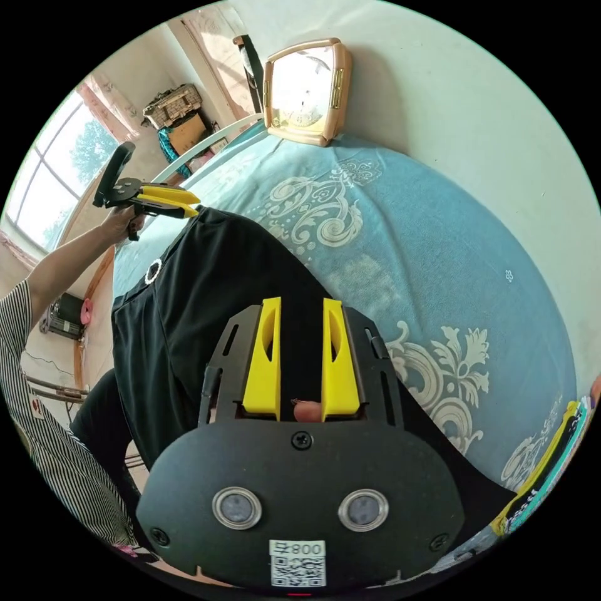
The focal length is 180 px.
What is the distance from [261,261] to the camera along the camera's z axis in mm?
297

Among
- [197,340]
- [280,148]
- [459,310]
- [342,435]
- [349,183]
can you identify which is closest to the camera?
[342,435]

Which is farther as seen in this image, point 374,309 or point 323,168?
point 323,168

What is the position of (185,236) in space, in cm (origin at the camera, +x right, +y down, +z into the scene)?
(-28.7, -17.0, 35.3)

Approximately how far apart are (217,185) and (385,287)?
61.3 centimetres

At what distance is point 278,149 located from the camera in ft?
1.545

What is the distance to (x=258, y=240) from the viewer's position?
312mm

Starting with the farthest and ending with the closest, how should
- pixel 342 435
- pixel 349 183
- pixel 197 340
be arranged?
pixel 349 183, pixel 197 340, pixel 342 435

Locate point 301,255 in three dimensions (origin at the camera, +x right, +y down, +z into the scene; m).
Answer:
(-0.003, -0.092, 0.308)

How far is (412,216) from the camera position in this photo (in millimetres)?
281

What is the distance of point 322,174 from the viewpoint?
373 millimetres

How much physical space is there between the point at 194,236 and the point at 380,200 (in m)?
0.421

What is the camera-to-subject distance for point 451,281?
0.756 ft

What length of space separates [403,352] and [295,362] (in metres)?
0.156

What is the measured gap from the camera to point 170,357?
0.268 meters

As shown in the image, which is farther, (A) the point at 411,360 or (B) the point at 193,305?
(B) the point at 193,305

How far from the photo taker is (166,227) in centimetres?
47.1

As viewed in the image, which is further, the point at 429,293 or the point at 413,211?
the point at 413,211

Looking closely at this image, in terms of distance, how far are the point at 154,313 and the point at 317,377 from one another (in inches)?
15.17

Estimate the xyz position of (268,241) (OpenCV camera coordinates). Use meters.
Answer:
(-0.064, -0.120, 0.311)

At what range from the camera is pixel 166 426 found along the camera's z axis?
0.760ft

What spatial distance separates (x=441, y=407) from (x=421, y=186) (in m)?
0.449

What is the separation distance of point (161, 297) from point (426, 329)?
51.9cm
